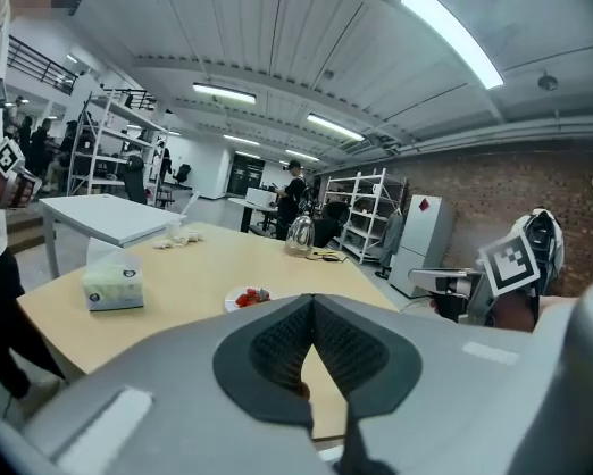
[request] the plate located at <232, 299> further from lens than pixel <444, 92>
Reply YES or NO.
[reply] NO.
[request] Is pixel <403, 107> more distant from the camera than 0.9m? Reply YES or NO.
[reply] YES.
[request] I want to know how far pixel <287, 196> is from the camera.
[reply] From the viewpoint of this photo, pixel <287, 196> is 2.4m away.
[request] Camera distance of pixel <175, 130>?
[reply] Along the camera's viewing axis, pixel <175, 130> is 4.3m out.
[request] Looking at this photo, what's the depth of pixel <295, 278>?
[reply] Pixel <295, 278> has a depth from the camera of 0.7m.
